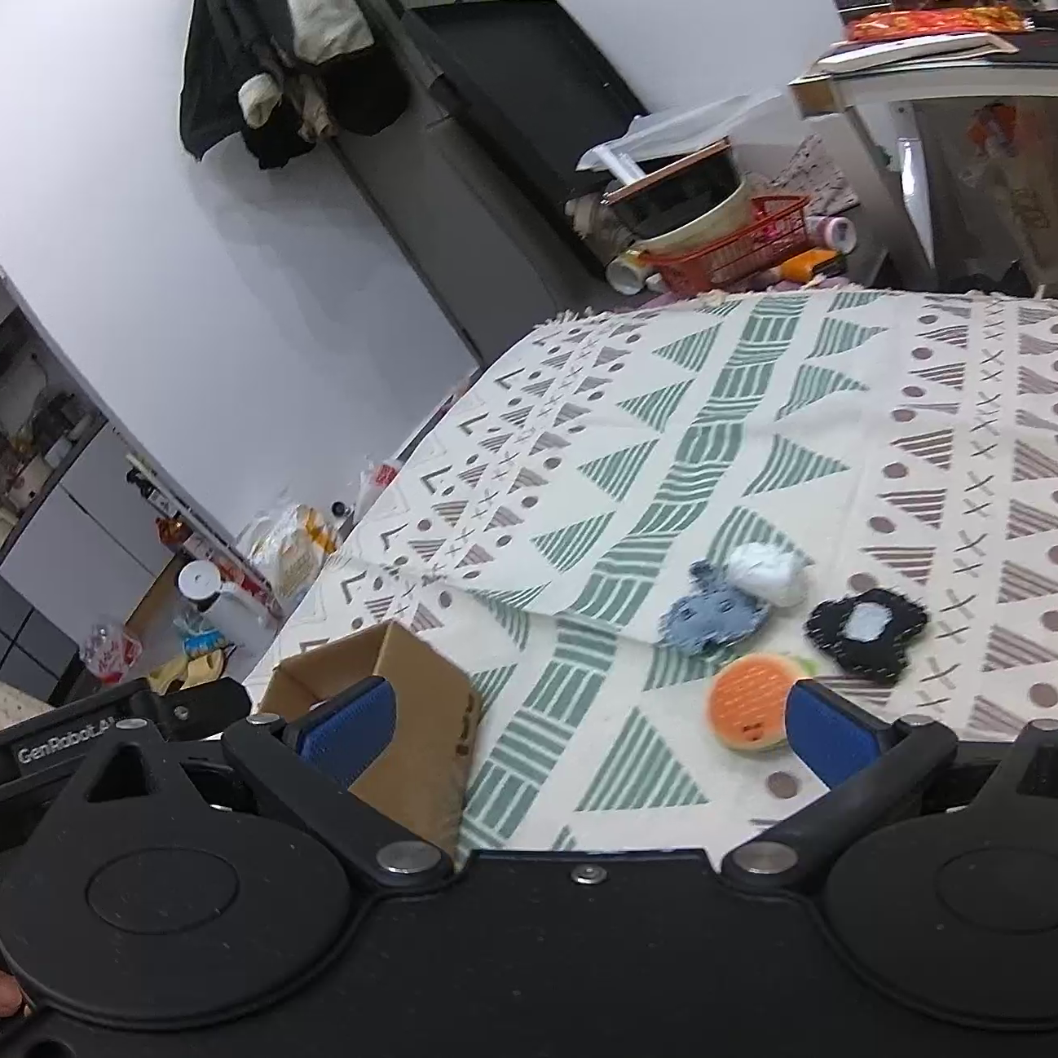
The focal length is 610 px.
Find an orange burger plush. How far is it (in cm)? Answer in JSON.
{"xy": [747, 703], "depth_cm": 28.3}
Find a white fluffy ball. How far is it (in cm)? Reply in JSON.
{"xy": [767, 573], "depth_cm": 32.4}
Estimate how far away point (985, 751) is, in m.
0.074
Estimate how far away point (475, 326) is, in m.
1.742
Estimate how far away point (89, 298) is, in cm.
97.8
